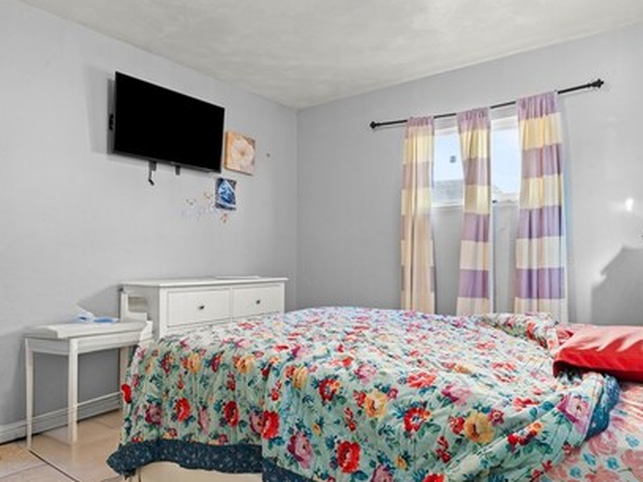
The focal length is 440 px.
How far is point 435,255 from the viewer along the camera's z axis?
3.66 metres

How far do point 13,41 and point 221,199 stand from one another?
1.73 m

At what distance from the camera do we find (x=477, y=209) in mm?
3322

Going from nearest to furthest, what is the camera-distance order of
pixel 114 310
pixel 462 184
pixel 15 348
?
pixel 15 348 → pixel 114 310 → pixel 462 184

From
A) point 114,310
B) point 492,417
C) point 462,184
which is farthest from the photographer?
point 462,184

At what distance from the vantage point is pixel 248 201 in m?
4.07

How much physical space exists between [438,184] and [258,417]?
109 inches

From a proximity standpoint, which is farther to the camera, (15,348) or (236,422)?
(15,348)

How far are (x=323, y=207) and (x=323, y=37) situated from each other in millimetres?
1665

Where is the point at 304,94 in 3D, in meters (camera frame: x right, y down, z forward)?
(-0.16, -1.36, 4.13)

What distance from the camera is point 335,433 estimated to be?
1.25 m

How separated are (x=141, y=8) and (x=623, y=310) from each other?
3611mm

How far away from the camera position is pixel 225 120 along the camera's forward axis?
3.85 metres

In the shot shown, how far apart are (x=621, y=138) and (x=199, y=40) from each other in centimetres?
293

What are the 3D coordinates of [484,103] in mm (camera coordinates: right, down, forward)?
(1262, -1060, 3444)

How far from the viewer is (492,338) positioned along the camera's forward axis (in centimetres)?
187

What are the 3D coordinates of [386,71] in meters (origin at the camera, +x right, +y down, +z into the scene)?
(0.53, -1.37, 3.63)

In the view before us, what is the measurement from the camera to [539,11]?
2.75m

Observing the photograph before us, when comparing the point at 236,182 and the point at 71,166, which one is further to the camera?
the point at 236,182

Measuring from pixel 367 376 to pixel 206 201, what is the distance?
2758 millimetres

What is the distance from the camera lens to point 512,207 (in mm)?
3311

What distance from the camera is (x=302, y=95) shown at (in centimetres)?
418

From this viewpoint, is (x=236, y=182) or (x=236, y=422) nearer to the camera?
(x=236, y=422)
